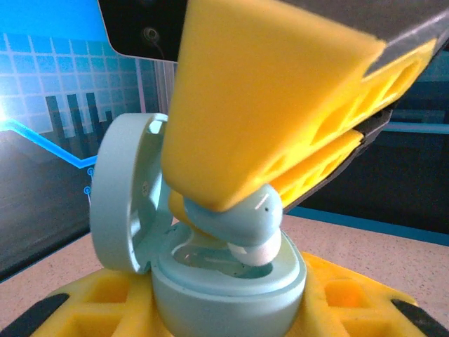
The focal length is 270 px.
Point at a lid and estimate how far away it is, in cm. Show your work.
Pixel: (131, 217)
Edge pixels: (131, 114), (131, 271)
Apparent size = 271 - 114 = 157 px
Real size ~ 3.4 cm
Distance from the camera = focal length * real size / apparent size = 270 * 3.4 / 157 = 5.8 cm
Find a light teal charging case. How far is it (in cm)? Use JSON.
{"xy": [209, 295], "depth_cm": 5.3}
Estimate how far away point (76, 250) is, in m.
0.538
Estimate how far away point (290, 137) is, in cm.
4.1
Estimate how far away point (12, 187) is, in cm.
48.4
